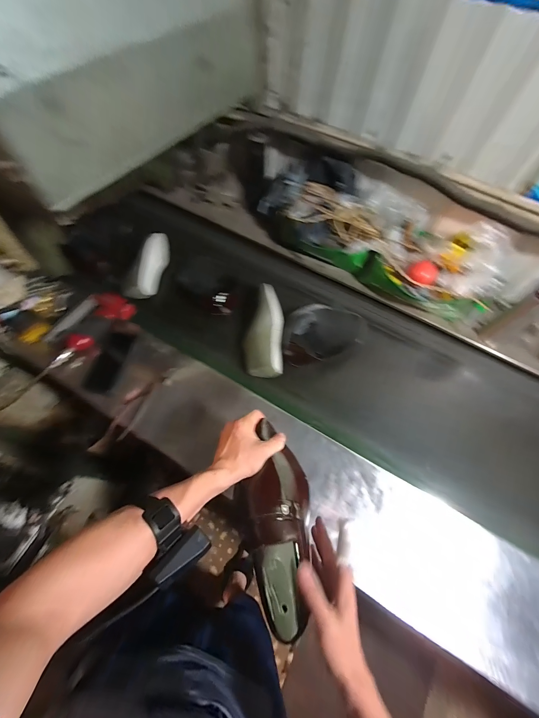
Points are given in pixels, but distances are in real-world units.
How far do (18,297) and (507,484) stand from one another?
64.17 inches

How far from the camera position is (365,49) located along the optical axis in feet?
1.995

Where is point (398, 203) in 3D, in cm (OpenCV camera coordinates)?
(38.2, -45.8, 80.2)

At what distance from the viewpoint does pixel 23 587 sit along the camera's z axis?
0.245 metres

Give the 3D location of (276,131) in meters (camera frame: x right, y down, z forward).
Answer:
(0.023, -0.703, 0.845)

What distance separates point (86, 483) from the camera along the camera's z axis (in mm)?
923

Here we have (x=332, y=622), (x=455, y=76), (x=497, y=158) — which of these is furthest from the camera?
(x=497, y=158)

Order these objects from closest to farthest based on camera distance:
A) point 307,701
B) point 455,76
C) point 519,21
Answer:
point 519,21, point 455,76, point 307,701

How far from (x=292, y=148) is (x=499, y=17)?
0.510 m

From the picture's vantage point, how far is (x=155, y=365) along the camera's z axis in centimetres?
72.4

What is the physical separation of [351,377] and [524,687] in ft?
2.060

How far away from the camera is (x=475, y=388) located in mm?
1011

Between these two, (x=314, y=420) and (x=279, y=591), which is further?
(x=314, y=420)

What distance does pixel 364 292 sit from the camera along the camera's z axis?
0.899m

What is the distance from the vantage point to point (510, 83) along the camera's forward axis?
55.1 centimetres

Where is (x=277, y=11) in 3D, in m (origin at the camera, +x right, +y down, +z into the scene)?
(0.019, -0.815, 0.641)

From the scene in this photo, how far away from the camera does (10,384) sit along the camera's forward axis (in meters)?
0.984

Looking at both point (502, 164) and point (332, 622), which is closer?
point (332, 622)

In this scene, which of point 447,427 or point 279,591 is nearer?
point 279,591

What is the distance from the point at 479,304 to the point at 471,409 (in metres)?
0.461

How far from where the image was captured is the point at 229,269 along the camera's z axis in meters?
0.934

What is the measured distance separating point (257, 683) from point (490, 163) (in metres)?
1.166

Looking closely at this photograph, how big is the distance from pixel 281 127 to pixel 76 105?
2.172 feet
